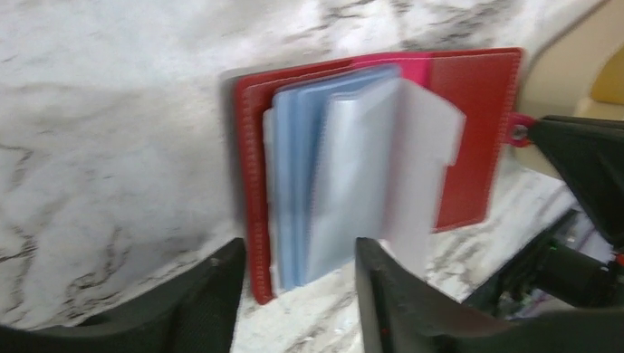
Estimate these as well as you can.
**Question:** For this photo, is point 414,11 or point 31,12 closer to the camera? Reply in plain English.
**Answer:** It looks like point 31,12 is nearer.

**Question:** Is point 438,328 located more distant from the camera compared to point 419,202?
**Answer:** no

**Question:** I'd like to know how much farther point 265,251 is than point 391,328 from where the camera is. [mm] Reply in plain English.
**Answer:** Depth difference is 90 mm.

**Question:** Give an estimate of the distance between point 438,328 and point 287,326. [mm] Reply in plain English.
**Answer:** It comes to 160 mm.

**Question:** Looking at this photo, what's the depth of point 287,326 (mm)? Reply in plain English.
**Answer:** Around 209 mm.

